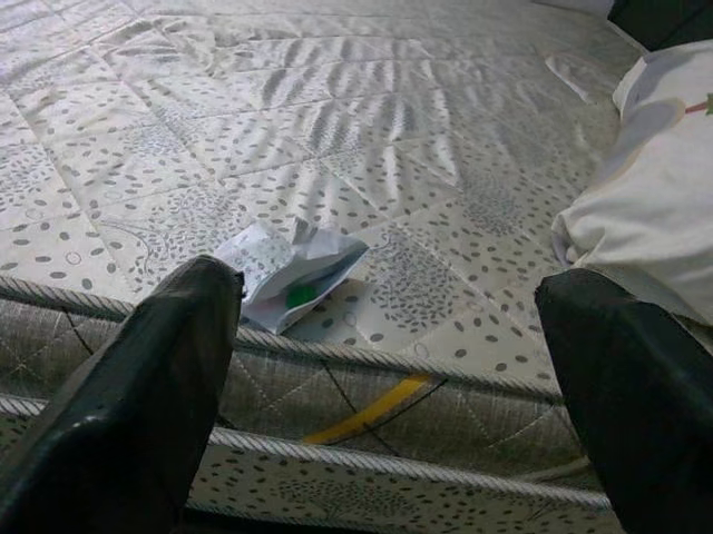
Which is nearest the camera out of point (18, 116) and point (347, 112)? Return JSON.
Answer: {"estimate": "point (18, 116)"}
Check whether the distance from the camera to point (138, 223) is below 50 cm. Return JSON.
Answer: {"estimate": true}
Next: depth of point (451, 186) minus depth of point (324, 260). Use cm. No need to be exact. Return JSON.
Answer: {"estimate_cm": 17}
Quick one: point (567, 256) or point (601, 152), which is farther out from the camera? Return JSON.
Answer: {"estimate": "point (601, 152)"}
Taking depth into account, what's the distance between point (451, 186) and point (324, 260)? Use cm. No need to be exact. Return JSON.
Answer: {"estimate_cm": 21}
